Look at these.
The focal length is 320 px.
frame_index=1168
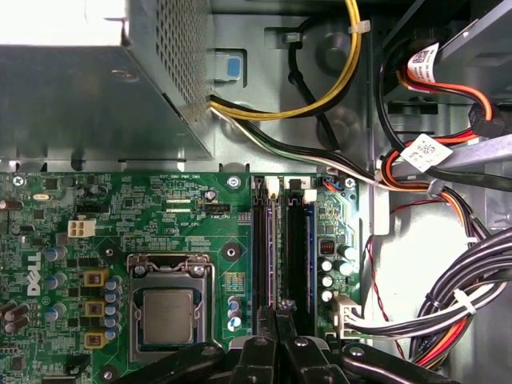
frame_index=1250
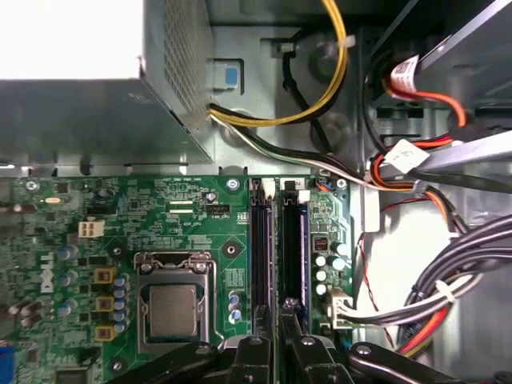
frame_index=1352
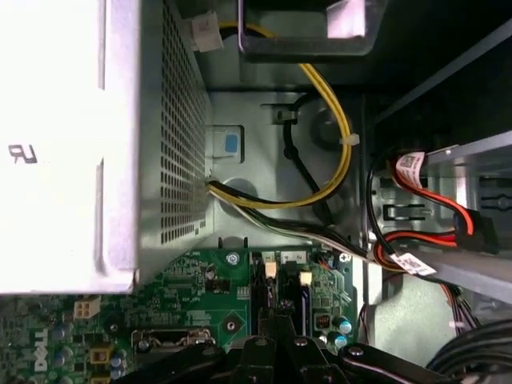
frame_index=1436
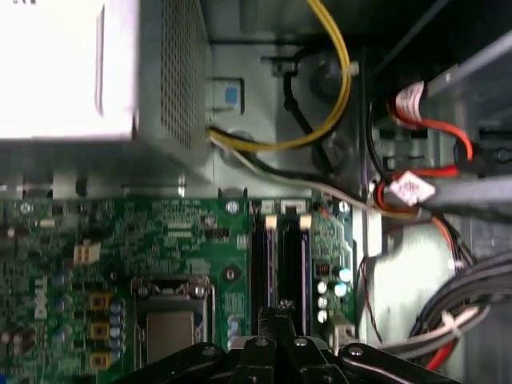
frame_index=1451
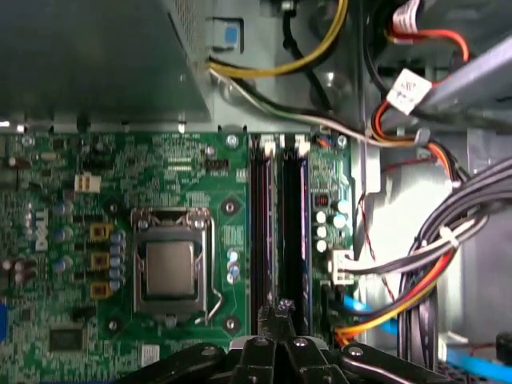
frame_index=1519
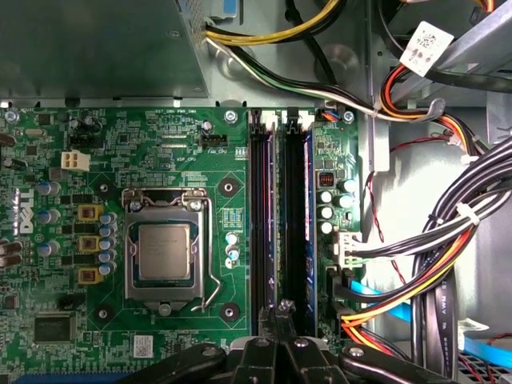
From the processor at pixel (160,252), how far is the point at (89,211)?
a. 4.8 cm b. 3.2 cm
a.
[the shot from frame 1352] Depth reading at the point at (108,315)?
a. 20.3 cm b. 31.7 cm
a.
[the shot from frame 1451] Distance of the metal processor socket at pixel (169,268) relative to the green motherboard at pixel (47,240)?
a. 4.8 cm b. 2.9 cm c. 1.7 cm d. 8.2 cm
d.
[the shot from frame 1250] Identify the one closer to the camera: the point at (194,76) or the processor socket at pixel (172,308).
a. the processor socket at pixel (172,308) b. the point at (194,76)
b.
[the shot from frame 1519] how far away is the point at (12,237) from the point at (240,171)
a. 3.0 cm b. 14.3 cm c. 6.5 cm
b.
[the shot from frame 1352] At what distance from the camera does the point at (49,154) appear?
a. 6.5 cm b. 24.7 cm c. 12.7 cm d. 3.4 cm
a.
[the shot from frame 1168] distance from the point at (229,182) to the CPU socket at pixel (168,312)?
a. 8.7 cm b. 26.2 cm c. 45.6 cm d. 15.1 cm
a.
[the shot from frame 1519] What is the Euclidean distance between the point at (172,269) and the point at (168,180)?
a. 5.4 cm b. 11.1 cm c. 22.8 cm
a.
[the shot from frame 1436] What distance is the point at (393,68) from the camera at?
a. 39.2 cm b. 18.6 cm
b.
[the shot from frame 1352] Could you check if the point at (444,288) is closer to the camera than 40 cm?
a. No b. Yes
b.
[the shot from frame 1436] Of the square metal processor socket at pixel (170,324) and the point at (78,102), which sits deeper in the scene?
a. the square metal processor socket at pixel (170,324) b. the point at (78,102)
a.
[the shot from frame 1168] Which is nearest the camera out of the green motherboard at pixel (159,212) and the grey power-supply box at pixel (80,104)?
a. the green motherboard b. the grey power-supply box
b.
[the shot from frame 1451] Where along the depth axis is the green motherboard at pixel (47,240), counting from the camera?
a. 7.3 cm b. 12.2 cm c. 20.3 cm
c.
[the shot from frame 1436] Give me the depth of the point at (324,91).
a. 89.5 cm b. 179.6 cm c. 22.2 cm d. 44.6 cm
c.
